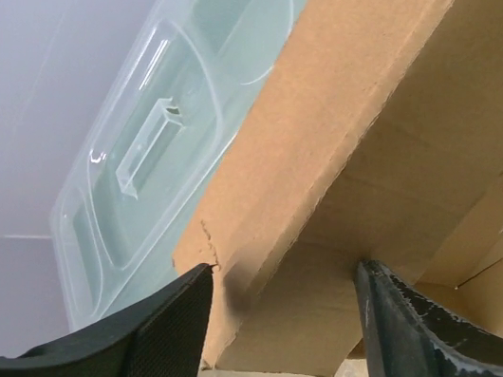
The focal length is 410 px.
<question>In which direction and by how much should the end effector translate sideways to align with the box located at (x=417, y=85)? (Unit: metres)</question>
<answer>right by 0.04</answer>
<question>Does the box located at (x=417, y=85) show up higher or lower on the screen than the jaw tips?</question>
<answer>Higher</answer>
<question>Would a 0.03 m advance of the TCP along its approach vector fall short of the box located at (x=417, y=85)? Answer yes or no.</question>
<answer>No</answer>
